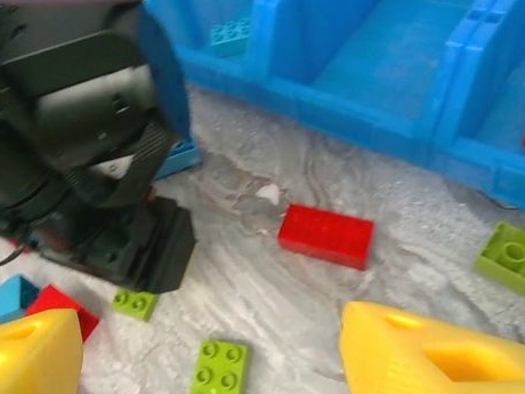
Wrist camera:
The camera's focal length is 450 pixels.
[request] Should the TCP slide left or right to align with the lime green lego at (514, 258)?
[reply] right
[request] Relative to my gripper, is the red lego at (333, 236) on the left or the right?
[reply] right
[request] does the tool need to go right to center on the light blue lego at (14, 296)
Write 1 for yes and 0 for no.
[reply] 0
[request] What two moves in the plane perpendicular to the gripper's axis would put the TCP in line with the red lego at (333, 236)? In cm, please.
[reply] right: 9.2 cm; down: 11.5 cm
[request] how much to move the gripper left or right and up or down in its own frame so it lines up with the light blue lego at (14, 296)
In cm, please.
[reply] left: 14.9 cm; down: 17.4 cm
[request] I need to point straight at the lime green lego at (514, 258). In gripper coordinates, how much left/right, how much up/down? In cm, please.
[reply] right: 19.6 cm; down: 10.6 cm
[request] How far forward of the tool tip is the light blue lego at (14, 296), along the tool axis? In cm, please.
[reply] 19.7 cm
